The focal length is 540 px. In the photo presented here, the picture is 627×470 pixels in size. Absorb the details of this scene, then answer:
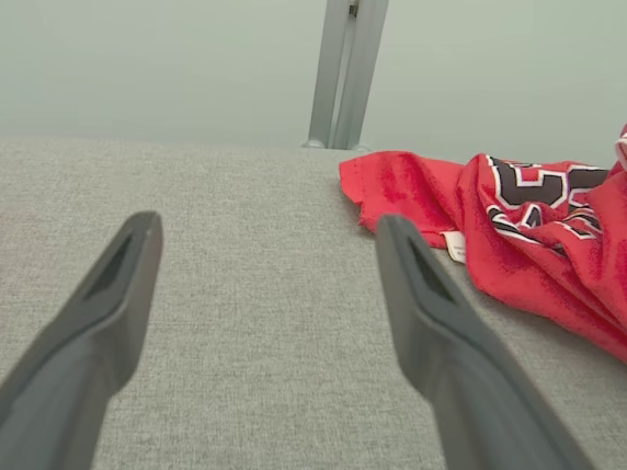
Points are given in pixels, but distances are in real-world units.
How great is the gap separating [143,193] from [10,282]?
116mm

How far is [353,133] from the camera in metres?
0.81

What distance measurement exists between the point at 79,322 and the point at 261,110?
717 millimetres

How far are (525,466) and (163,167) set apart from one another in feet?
1.24

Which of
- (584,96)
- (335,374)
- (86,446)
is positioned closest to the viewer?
(86,446)

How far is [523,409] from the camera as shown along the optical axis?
6.8cm

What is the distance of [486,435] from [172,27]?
0.71 m

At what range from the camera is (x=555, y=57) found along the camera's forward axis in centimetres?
79.4

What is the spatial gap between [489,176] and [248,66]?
471mm

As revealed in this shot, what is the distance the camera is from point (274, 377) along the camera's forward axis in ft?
0.83

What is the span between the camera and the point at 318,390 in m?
0.25

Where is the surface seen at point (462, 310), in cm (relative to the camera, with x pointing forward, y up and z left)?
(8.4, -1.1, -2.2)

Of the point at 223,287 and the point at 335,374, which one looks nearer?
the point at 335,374

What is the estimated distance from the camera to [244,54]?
0.71 m

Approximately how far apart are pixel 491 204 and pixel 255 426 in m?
0.19

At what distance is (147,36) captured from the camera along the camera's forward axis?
2.223 ft

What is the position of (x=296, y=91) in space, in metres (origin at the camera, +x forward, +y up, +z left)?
(0.760, 0.207, 0.025)

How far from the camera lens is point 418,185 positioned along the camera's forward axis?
1.252 feet

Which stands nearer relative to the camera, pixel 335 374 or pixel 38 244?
pixel 335 374

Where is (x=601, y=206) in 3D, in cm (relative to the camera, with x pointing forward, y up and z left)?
(29.0, 1.5, -14.6)

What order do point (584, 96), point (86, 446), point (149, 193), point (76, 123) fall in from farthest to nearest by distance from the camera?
point (584, 96) → point (76, 123) → point (149, 193) → point (86, 446)

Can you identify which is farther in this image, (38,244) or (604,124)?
(604,124)

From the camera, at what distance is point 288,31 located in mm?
709
